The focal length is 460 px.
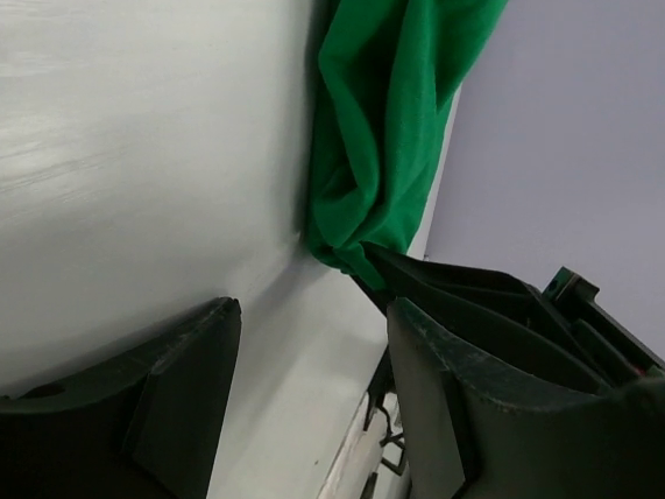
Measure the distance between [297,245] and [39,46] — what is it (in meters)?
0.138

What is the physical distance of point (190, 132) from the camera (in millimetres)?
107

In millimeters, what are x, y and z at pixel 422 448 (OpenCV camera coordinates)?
(19, 42, 97)

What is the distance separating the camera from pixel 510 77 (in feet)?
2.379

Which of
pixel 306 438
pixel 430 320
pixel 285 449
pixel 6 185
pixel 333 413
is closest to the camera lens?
pixel 6 185

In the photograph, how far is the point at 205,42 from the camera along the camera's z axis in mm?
103

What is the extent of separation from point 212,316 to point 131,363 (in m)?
0.039

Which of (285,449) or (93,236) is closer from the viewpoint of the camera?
(93,236)

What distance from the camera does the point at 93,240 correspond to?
8.7 cm

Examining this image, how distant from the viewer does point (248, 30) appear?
0.389 feet

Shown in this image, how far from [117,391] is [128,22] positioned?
6.5cm

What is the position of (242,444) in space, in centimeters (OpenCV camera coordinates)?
(-3.9, 8.6, 19.8)

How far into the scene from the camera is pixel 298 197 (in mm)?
185

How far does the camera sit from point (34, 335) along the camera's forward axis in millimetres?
80

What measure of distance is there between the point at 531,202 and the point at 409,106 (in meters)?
0.710

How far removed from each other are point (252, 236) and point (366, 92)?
0.065m

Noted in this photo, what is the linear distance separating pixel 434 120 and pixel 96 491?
17.4cm

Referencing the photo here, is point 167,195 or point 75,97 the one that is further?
point 167,195

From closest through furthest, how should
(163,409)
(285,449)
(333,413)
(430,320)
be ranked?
(163,409)
(430,320)
(285,449)
(333,413)

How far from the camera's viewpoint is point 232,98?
4.71 inches

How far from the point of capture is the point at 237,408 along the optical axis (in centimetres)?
18.2

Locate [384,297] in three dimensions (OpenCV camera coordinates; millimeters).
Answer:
(23, 21, 202)

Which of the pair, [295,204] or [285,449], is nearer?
[295,204]
